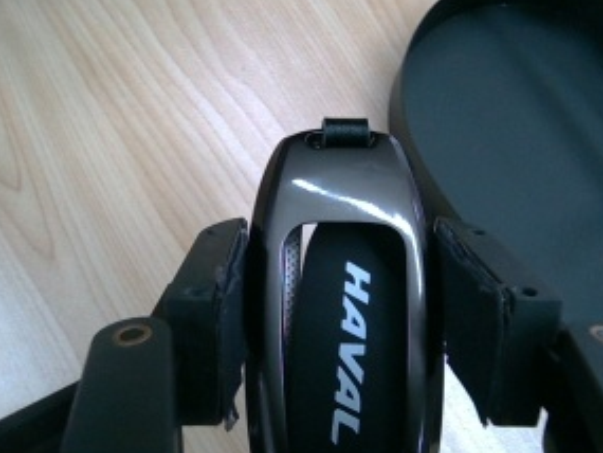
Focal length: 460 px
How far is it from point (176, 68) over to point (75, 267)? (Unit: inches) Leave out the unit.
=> 4.5
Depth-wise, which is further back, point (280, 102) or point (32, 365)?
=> point (280, 102)
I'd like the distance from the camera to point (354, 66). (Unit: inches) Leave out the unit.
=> 9.8
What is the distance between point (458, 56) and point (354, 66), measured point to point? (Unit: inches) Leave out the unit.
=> 2.3
